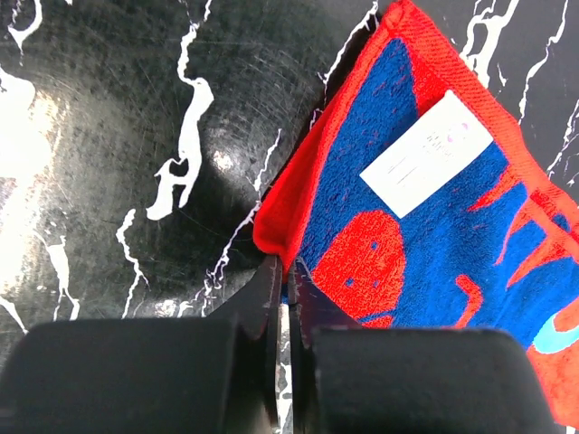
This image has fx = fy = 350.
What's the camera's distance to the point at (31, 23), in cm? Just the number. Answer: 9.8
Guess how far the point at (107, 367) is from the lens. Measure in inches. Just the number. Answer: 1.2
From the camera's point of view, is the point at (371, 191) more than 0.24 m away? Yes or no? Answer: No.
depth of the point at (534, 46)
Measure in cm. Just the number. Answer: 16.7
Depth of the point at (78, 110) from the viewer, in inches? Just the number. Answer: 4.3
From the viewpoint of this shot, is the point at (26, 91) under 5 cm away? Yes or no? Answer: No.
